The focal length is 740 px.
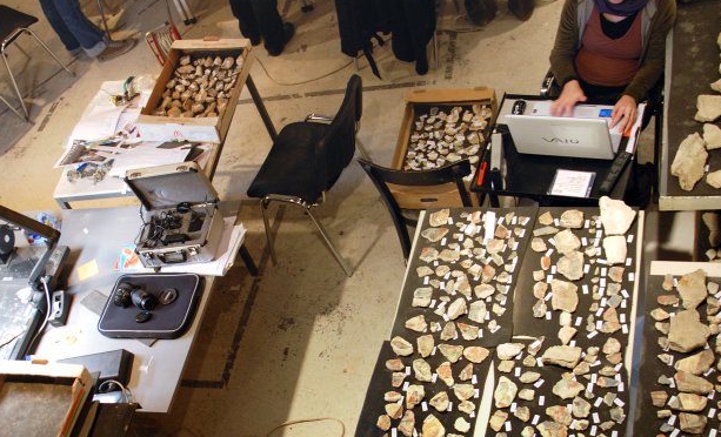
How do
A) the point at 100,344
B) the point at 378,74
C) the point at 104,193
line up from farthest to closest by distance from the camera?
the point at 378,74 > the point at 104,193 > the point at 100,344

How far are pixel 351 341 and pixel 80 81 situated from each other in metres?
3.40

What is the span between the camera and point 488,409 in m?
2.40

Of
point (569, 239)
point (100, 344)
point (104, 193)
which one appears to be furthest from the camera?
point (104, 193)

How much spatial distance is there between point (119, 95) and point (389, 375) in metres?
2.69

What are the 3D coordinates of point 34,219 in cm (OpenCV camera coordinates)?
(-167, 0, 373)

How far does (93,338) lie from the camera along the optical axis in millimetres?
3271

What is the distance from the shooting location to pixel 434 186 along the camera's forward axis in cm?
353

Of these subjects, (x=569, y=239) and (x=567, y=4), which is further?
(x=567, y=4)

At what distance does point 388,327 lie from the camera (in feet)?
12.3

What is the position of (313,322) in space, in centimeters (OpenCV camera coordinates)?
(-25, 55, 388)

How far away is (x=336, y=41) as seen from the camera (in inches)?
215

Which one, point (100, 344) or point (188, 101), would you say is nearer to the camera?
point (100, 344)

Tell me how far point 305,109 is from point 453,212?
7.65ft

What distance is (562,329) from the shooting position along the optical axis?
248cm

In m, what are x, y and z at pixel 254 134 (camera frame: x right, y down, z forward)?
(-0.72, -0.56, 5.06)

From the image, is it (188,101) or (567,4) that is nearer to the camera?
(567,4)

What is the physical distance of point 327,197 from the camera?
4.48 meters

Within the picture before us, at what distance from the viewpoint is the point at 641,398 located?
2263mm

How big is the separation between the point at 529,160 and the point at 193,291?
5.15 feet

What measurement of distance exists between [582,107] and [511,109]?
1.06ft

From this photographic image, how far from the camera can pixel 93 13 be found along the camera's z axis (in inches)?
250

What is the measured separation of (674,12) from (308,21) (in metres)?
3.01
